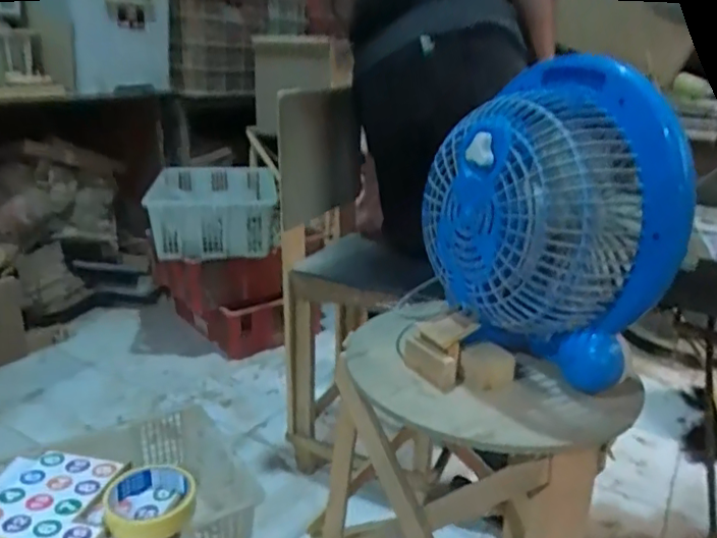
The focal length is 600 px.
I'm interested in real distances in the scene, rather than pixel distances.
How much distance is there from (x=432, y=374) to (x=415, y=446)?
747mm

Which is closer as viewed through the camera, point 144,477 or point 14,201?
point 144,477

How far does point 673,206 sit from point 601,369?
14.5 cm

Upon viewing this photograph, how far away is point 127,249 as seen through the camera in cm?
220.2

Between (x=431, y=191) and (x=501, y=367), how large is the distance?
0.168 meters

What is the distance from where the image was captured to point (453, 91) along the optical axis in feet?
3.557

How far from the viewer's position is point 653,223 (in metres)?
0.448

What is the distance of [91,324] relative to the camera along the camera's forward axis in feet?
6.466

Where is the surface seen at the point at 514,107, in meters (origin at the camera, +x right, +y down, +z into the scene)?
(0.126, -0.130, 0.486)

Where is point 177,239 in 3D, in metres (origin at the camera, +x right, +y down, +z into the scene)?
(-0.491, -0.079, 1.640)

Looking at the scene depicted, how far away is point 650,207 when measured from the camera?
1.469ft

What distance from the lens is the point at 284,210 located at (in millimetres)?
1329

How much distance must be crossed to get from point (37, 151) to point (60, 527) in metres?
1.701

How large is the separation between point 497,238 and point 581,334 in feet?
0.362

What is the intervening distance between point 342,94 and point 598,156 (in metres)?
0.787

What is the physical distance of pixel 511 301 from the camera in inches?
19.13

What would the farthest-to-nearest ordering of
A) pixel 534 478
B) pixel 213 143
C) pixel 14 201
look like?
pixel 213 143 → pixel 14 201 → pixel 534 478

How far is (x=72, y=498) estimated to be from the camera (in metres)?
0.632

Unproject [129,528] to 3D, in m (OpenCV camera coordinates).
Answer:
(-0.223, 0.253, 0.589)

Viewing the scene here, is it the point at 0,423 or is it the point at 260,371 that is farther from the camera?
the point at 260,371

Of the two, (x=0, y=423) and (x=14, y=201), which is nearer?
(x=0, y=423)

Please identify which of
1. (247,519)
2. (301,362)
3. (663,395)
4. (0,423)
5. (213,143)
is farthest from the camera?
(213,143)

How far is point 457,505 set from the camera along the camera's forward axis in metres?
0.513
